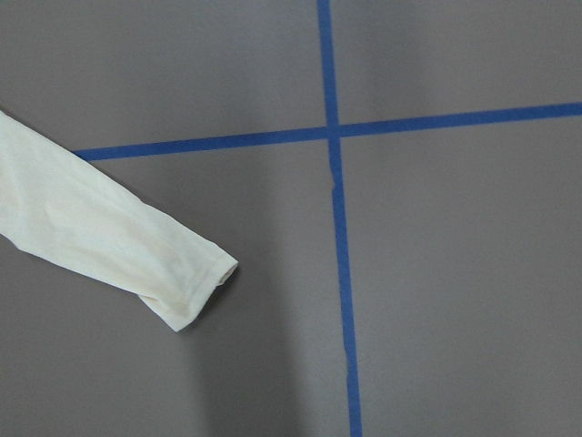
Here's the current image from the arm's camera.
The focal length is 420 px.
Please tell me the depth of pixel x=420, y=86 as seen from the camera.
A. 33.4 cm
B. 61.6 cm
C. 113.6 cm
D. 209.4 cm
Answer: A
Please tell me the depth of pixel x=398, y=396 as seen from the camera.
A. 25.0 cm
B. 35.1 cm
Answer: B
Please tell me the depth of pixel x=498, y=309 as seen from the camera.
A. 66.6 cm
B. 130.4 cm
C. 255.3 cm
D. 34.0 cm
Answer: D
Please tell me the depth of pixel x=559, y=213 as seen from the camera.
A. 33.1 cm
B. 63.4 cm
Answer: A
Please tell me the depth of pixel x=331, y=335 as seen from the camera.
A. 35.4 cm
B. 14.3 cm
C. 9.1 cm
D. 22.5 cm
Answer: A
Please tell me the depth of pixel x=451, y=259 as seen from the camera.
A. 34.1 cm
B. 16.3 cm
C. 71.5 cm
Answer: A
